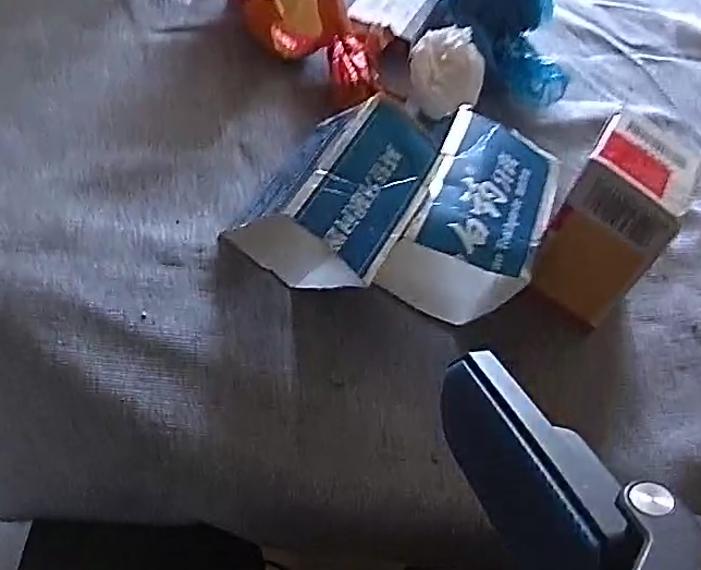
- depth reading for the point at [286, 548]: 0.248 m
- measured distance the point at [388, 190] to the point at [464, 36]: 0.131 m
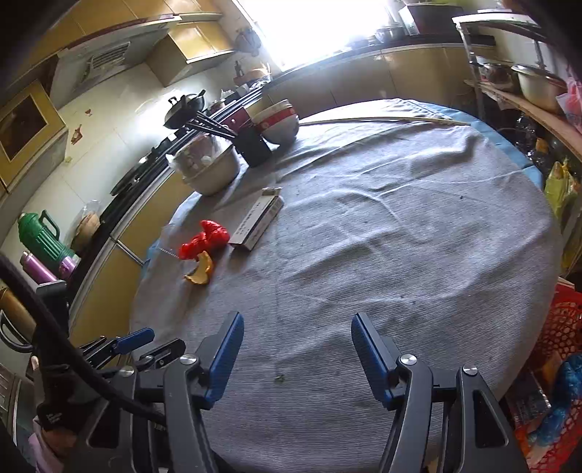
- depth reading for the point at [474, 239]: 0.169 m
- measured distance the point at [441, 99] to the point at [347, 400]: 1.653 m
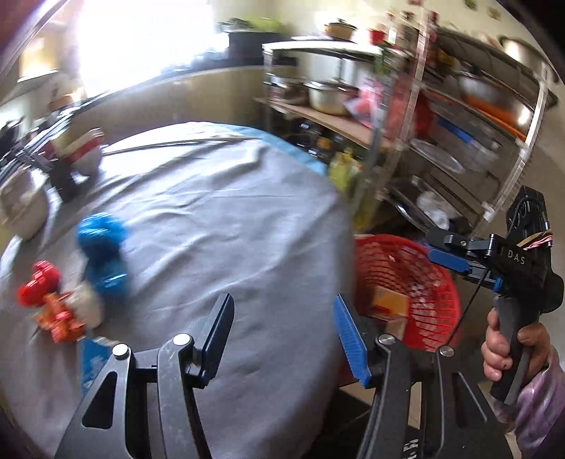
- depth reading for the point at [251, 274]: 0.239 m
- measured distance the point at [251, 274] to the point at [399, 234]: 0.769 m
